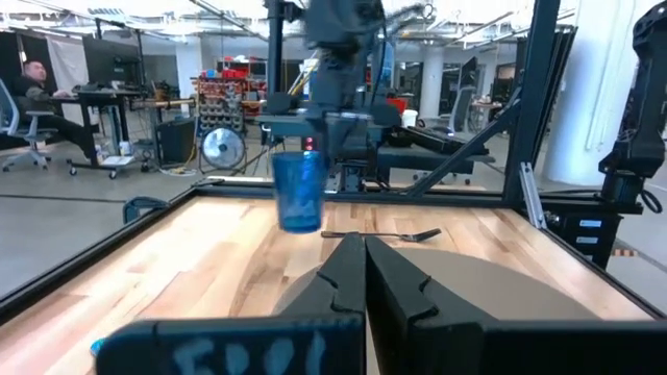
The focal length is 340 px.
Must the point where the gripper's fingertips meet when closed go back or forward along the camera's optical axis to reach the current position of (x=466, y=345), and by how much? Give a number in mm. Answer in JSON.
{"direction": "back", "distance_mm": 69}

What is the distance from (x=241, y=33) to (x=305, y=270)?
140.25 inches

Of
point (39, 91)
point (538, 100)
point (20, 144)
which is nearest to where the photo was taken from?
point (538, 100)

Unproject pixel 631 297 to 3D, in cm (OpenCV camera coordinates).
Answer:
(30.1, 10.9, 34.1)

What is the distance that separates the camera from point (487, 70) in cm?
332.9

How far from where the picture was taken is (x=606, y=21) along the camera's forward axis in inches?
87.95

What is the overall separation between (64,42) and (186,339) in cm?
457.3

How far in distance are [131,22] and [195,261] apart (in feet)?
13.076

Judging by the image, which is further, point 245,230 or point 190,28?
point 190,28

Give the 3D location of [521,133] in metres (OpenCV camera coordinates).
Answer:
(0.313, -0.096, 0.567)

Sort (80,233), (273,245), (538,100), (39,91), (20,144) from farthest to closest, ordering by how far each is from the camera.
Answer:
(20,144), (39,91), (80,233), (538,100), (273,245)

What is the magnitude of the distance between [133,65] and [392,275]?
12.831 feet

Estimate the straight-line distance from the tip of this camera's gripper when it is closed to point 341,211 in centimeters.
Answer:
42.1

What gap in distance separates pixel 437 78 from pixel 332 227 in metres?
3.058

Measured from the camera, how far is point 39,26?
3.375m

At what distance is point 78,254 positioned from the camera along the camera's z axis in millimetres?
412

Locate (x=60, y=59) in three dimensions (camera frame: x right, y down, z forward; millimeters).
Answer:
(-2771, -1314, 3356)

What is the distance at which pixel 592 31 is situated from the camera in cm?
228.1

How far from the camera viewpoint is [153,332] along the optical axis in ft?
0.116

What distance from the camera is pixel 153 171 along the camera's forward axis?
316.4cm

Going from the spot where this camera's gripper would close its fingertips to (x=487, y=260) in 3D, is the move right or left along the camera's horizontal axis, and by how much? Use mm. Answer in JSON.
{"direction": "right", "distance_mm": 168}

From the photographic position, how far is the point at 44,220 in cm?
228.2

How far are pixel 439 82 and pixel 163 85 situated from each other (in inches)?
109.95

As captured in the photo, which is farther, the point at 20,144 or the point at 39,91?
the point at 20,144

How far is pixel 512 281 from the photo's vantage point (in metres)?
0.364

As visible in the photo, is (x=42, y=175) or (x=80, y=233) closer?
(x=80, y=233)

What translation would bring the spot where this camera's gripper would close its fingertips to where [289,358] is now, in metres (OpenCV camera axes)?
(-0.015, -0.001, -0.073)
